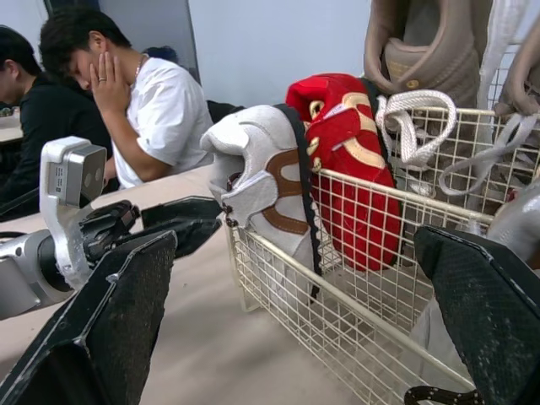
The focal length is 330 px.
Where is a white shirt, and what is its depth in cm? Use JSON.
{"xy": [167, 110], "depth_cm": 84.8}
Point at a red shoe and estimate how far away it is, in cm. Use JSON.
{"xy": [332, 101], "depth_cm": 23.9}
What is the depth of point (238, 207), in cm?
22.2
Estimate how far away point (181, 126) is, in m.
0.862
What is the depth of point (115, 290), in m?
0.064
